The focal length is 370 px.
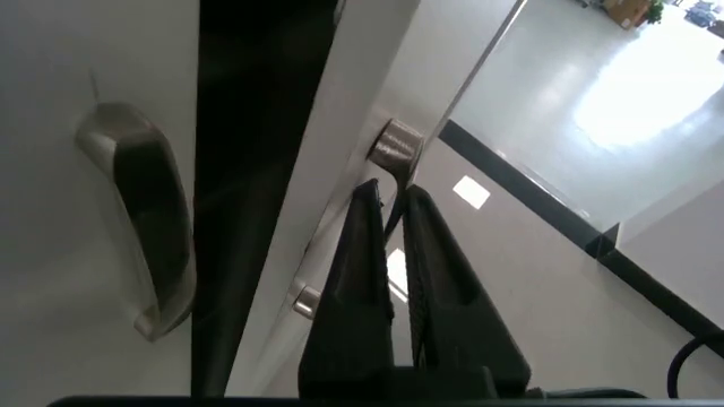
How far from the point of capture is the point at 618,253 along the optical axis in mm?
1197

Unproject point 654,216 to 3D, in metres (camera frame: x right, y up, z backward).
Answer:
(0.909, -0.025, -1.132)

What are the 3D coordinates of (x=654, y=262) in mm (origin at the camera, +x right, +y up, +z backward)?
(913, -169, -1137)

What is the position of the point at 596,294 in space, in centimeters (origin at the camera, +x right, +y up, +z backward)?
(75.7, -27.6, -117.5)

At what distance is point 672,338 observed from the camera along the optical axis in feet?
3.758

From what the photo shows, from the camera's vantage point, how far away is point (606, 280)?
1.226 metres

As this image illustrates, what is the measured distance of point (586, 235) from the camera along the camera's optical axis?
141.7 cm

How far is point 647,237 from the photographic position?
1.135 metres

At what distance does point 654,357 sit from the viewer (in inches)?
42.45

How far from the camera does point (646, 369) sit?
1.045m

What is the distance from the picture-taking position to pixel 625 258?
3.904 feet

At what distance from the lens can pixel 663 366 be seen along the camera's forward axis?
1.061 m
